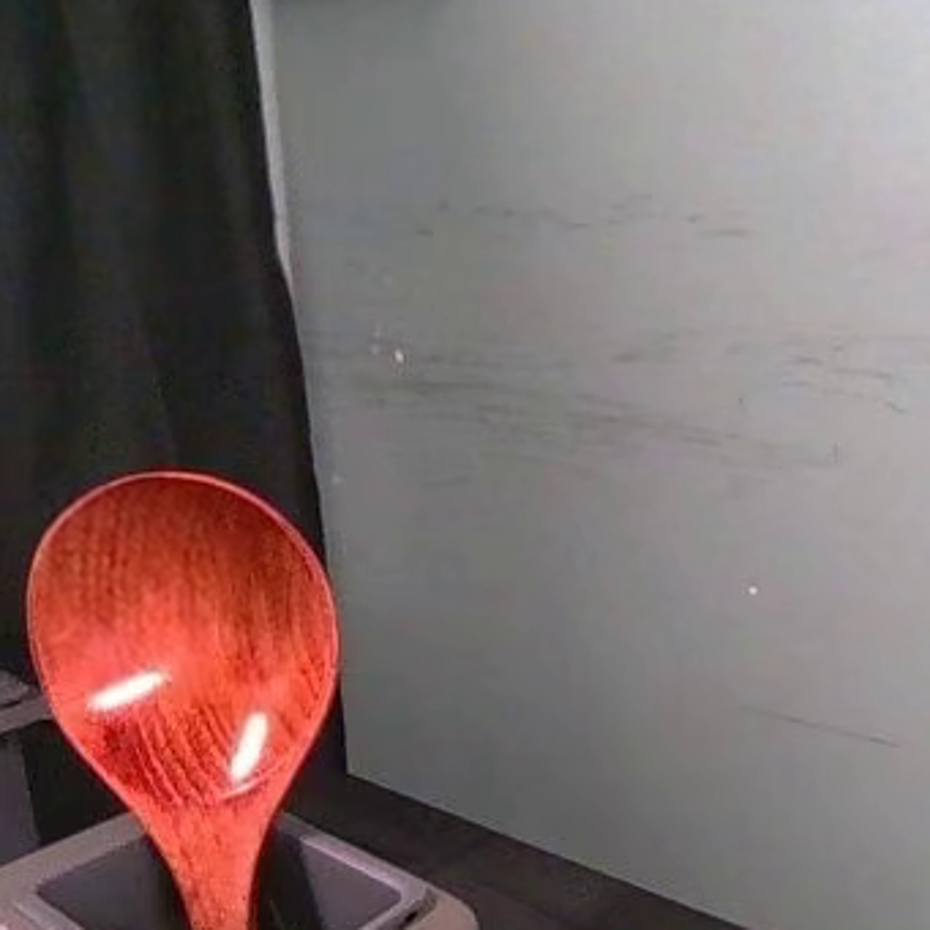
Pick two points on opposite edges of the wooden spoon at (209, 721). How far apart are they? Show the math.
True size ≈ 5.4 cm
Opposite edges: (101, 778), (340, 653)
Size in the image = √((340 − 101)² + (778 − 653)²) = 270 px
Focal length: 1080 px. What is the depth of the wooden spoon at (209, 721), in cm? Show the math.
Distance from the camera = focal length × true size ÷ size in the image = 1080 × 5.4 ÷ 270 = 21.6 cm
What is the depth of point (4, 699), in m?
0.28
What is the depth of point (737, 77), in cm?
64.6
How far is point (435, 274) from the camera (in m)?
0.82
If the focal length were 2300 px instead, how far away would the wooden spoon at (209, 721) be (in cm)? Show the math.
Distance from the camera = focal length × true size ÷ size in the image = 2300 × 5.4 ÷ 270 = 46.0 cm
